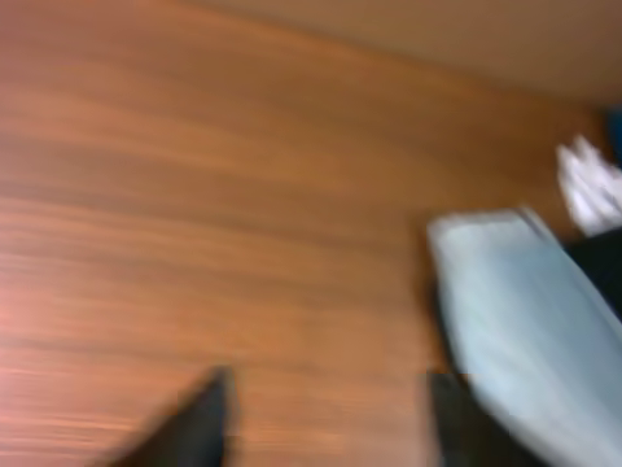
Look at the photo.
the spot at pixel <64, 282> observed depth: 11.3 in
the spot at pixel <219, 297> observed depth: 12.1 in
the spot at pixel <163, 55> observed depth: 14.9 in
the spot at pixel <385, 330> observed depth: 12.8 in
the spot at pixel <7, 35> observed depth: 13.8 in
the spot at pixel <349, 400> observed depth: 11.8 in
